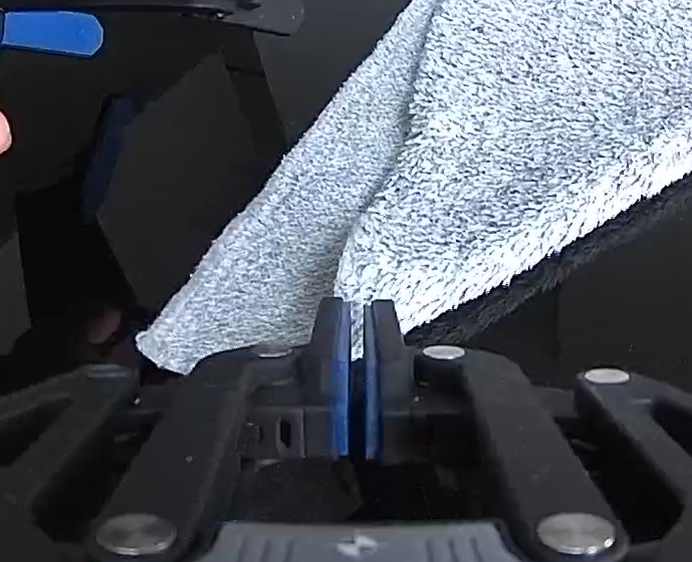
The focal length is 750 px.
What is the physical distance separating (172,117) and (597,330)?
7.38 inches

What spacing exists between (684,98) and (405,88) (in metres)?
0.10

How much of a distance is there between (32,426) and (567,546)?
6.2 centimetres

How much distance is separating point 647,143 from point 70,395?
0.590 feet

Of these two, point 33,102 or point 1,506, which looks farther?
point 33,102

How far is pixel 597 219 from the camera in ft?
0.66

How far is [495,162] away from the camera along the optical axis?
0.715 ft

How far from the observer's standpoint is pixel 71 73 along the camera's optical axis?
13.21 inches

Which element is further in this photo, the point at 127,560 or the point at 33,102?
the point at 33,102

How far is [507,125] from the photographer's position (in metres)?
0.23

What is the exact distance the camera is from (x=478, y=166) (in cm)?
21.8

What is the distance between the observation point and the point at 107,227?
0.25 metres

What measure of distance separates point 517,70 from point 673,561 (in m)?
0.22

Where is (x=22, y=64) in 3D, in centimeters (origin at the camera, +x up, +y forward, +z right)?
(10.8, 35.5, -17.1)

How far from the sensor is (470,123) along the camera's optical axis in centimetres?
23.2

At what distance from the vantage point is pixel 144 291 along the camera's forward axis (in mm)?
229

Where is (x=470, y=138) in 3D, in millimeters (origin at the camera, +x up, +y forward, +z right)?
(44, 227, 39)

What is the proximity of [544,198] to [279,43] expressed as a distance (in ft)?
0.51

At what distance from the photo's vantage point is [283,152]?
10.17 inches

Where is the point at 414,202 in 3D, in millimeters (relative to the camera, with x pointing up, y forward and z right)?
(22, 212, 19)
